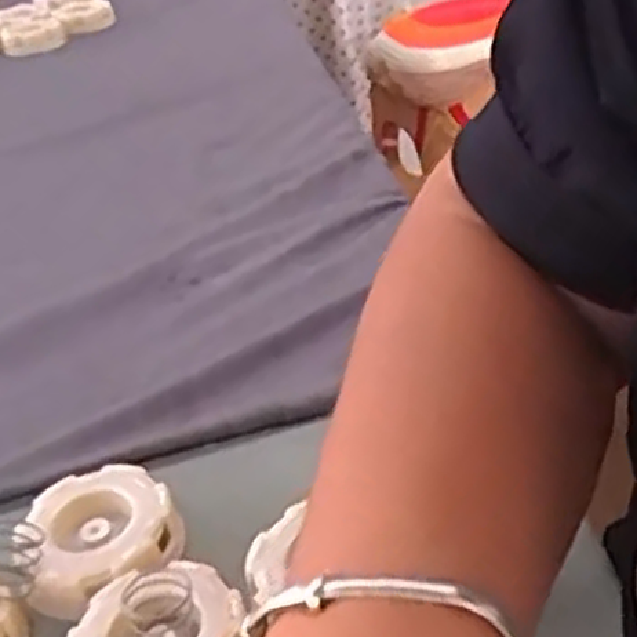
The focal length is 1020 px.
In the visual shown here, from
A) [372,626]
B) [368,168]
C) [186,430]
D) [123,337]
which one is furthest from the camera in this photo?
[368,168]

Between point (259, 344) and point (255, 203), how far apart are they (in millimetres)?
153

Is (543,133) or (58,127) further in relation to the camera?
(58,127)

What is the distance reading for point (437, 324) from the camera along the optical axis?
1.034ft

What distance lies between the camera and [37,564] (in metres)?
0.391

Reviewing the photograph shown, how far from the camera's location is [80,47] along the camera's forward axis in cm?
97.7

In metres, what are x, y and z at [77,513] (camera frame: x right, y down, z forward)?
(-0.097, 0.078, 0.425)

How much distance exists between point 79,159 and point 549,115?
0.527 meters

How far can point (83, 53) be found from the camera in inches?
38.00

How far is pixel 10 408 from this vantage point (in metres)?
0.502

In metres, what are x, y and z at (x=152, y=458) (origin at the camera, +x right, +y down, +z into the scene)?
(-0.073, 0.061, 0.461)

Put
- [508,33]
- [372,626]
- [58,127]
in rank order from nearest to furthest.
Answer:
1. [372,626]
2. [508,33]
3. [58,127]

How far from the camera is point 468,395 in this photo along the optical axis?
298 millimetres

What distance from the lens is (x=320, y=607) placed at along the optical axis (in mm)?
243

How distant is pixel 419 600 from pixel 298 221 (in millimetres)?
395

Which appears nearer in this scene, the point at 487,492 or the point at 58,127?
the point at 487,492

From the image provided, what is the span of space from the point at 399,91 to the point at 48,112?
0.664 m

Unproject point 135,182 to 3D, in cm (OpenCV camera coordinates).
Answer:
(-12.6, -9.4, 71.0)

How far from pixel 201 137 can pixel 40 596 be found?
43.3 centimetres

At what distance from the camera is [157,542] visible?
0.407 meters

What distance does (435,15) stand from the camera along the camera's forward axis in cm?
143.4

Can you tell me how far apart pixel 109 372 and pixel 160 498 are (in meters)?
0.116

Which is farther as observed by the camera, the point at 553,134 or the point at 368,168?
the point at 368,168
